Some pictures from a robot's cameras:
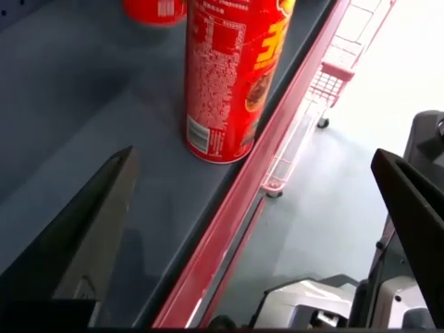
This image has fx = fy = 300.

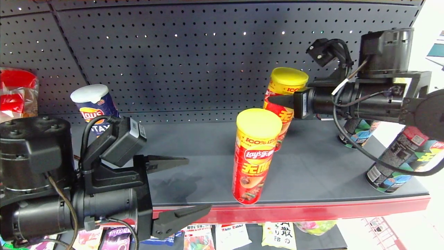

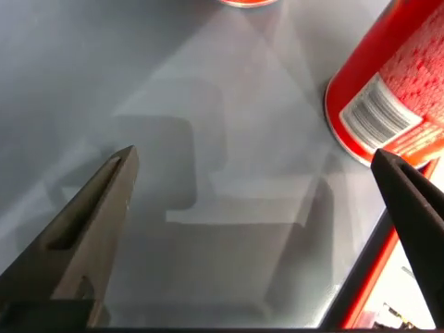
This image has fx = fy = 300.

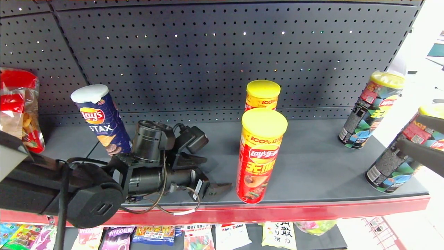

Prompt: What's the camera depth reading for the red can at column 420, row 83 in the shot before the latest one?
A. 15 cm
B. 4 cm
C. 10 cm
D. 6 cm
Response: C

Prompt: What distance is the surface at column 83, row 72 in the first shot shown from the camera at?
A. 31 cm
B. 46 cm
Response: A

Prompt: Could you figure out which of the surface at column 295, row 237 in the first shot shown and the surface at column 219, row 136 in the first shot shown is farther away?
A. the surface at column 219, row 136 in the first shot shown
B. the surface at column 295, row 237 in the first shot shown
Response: B

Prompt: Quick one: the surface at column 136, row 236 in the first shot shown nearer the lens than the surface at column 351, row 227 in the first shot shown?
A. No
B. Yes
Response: B

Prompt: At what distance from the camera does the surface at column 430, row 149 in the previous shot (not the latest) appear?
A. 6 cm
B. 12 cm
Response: B

